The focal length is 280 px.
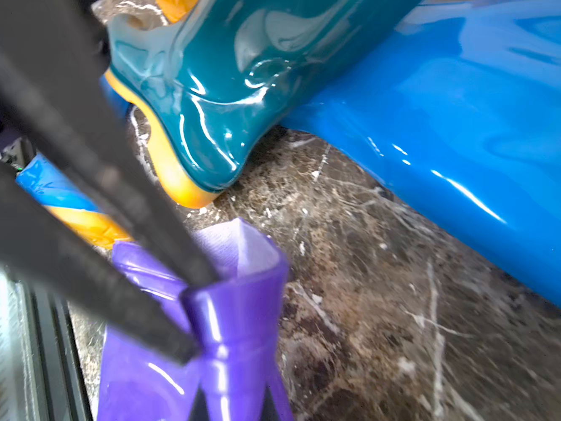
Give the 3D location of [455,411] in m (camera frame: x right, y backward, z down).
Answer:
(0.093, -0.181, 0.102)

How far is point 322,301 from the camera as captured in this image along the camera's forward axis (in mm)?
217

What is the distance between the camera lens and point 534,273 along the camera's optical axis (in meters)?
0.16

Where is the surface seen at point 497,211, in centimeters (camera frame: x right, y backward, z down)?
(10.8, -16.6, -0.1)

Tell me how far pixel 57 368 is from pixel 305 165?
319mm

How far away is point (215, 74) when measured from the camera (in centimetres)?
19.6

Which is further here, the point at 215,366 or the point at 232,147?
the point at 232,147

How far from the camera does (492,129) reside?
0.18m

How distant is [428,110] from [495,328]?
0.399 feet

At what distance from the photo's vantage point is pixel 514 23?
192mm

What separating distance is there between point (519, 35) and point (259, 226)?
201 mm

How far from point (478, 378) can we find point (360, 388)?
2.45 inches

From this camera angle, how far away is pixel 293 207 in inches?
9.62

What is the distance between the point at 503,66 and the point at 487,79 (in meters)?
0.01

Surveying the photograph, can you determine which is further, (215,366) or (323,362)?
(323,362)

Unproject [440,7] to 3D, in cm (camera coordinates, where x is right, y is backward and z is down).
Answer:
(10.8, -21.0, -13.1)

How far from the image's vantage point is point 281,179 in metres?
0.26

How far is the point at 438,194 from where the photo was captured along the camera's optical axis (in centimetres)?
18.0

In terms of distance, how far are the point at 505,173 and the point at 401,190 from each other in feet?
0.16

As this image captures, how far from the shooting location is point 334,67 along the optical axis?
0.626 feet

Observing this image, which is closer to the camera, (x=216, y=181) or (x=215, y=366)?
(x=215, y=366)

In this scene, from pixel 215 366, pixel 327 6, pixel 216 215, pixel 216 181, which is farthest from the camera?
pixel 216 215

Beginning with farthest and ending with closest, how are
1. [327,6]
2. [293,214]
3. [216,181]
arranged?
[293,214] → [216,181] → [327,6]
